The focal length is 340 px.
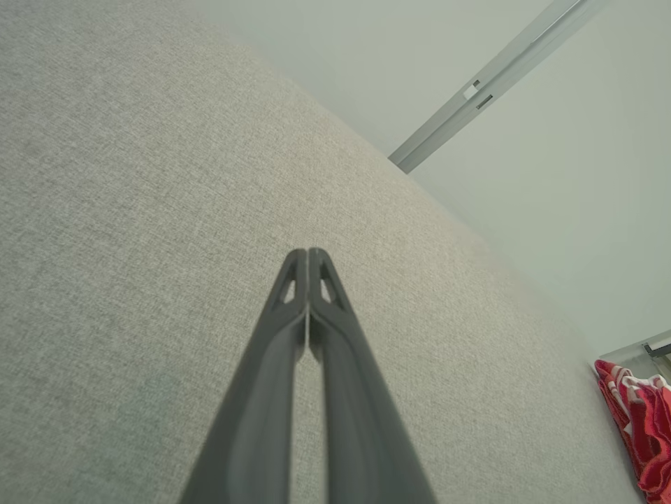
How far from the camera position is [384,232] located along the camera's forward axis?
12.10 inches

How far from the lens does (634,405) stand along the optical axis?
0.405 meters

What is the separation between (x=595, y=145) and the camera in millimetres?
758

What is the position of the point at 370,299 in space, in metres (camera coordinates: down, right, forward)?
(0.033, 0.024, 0.243)

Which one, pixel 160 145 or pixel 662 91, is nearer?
pixel 160 145

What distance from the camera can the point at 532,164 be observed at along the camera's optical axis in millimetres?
804

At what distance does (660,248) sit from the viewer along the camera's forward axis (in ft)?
3.060

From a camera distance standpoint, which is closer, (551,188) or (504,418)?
(504,418)

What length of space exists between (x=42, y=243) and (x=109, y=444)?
82 mm

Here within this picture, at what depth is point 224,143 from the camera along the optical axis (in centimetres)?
22.3

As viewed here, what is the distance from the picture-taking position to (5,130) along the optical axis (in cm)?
13.0

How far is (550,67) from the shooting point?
2.153ft

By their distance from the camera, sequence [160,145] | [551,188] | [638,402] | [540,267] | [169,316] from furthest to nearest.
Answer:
[540,267]
[551,188]
[638,402]
[160,145]
[169,316]

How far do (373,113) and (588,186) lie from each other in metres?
0.532

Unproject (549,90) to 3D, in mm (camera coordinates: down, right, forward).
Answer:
(-315, 418, 687)

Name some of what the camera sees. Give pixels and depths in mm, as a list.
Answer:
- garment [653, 433]: 376 mm

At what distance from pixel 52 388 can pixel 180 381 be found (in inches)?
1.80

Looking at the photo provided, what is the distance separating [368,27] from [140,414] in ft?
2.274
